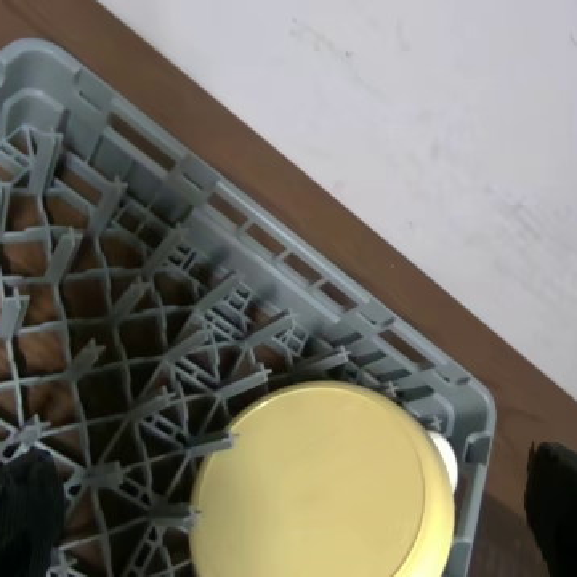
### What forward distance along the tool axis separates the fingertips from the yellow plate at (324, 502)? Use a full sentence.
Ignoring sideways offset, the yellow plate at (324, 502) is ahead of the fingertips along the gripper's pointing direction by 6.7 inches.

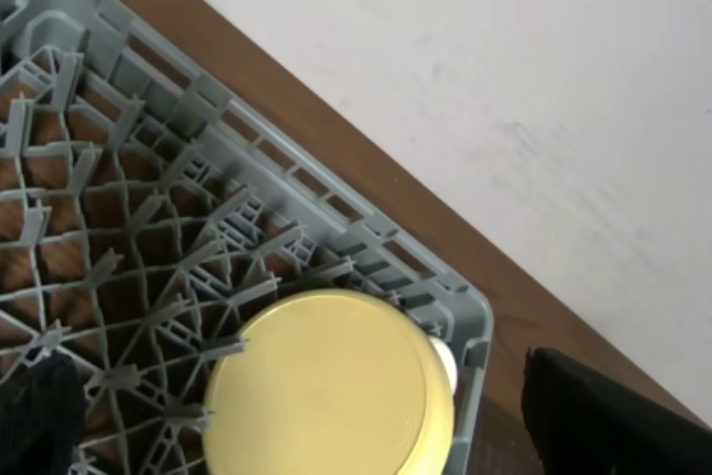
### What forward distance along the tool axis separates the fingertips from the yellow plate at (328, 401)? Use a full sentence.
Ignoring sideways offset, the yellow plate at (328, 401) is ahead of the fingertips along the gripper's pointing direction by 6.7 inches.

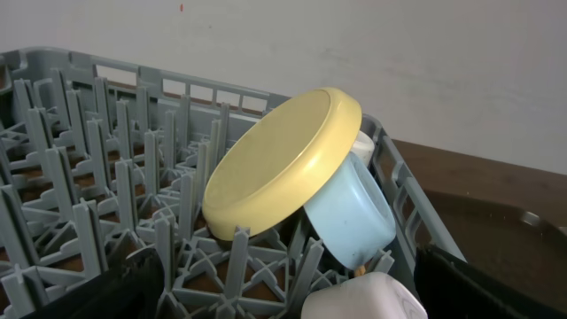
### What forward distance along the tool axis separates the fingertips from the yellow plate at (282, 160)? Use a full sentence.
Ignoring sideways offset, the yellow plate at (282, 160) is ahead of the fingertips along the gripper's pointing direction by 5.0 inches.

